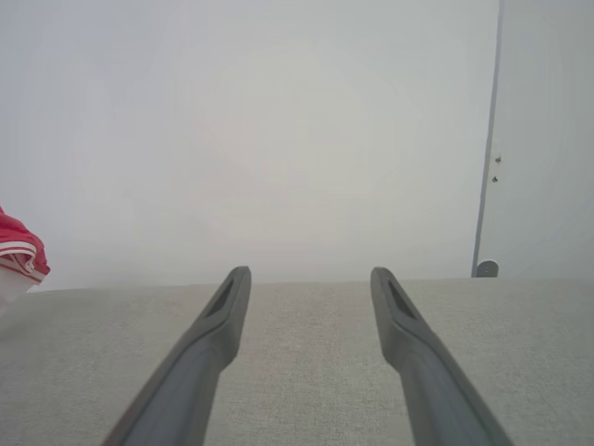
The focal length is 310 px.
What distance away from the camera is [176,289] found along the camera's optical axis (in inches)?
19.64

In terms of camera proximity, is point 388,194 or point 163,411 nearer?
point 163,411

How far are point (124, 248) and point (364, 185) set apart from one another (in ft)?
1.77

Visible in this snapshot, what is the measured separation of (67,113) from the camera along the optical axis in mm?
594

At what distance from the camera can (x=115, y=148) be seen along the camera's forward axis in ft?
1.99

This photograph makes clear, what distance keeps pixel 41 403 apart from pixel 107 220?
439mm

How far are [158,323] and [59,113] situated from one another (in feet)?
1.57

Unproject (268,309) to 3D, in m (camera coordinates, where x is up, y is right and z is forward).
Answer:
(-0.112, -0.036, 0.400)

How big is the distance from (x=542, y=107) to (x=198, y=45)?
60.8 centimetres

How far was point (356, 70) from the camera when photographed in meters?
0.49

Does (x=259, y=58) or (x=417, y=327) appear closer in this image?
(x=417, y=327)

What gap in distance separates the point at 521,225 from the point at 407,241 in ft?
0.80

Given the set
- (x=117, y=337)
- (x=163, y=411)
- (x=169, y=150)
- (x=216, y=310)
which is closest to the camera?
(x=163, y=411)

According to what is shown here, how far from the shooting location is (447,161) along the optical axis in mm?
527

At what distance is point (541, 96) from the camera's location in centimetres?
51.4

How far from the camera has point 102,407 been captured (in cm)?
28.8

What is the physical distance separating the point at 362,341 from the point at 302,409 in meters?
0.10

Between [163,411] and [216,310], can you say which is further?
[216,310]

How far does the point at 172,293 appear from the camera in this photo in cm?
48.6

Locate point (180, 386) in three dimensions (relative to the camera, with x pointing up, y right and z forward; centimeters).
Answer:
(-3.5, -2.5, 6.7)

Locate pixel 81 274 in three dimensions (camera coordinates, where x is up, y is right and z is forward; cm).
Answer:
(-12.1, -50.9, 73.8)

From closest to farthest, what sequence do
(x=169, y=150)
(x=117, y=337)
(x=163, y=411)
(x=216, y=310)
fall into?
(x=163, y=411) → (x=216, y=310) → (x=117, y=337) → (x=169, y=150)

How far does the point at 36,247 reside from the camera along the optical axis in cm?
39.0
